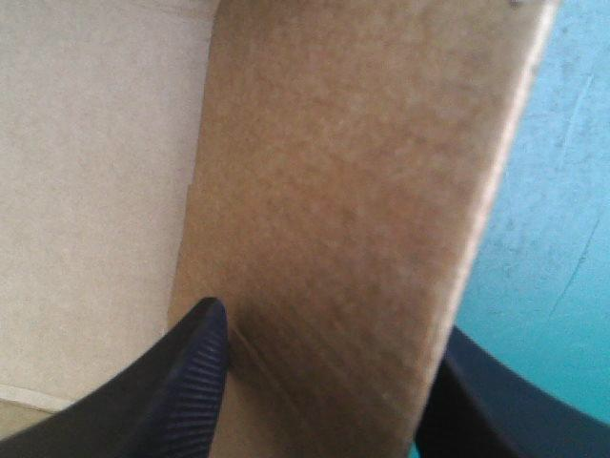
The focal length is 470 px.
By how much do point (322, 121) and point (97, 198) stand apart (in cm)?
11.3

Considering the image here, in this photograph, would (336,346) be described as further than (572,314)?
No

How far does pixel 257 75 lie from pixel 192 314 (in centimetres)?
6.5

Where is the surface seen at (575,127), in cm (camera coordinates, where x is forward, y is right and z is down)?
(16.7, 9.5, -2.8)

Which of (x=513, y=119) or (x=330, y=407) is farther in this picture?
(x=330, y=407)

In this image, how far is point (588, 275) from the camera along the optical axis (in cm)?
18.0

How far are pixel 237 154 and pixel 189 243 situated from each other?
49 millimetres

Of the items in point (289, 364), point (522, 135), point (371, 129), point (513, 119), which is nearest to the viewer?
point (513, 119)

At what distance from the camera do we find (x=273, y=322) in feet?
0.38

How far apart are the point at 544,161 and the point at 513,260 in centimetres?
3.8

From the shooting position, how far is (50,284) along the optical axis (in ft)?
0.62

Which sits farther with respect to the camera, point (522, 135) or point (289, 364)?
point (522, 135)

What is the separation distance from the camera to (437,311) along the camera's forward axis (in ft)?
0.25

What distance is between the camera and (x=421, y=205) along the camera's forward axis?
3.09 inches

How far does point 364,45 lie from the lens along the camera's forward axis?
0.09 m

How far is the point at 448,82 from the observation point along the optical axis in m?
0.07

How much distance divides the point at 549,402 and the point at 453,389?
0.01 m

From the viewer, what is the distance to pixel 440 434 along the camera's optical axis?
0.09m

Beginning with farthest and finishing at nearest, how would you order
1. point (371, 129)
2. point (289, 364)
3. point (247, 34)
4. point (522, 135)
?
point (522, 135), point (247, 34), point (289, 364), point (371, 129)

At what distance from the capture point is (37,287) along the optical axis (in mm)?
190

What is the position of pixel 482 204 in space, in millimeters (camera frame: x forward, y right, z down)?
(70, 27, 0)

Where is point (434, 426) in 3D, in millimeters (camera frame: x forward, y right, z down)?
(94, 26, 43)

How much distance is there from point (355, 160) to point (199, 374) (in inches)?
2.09
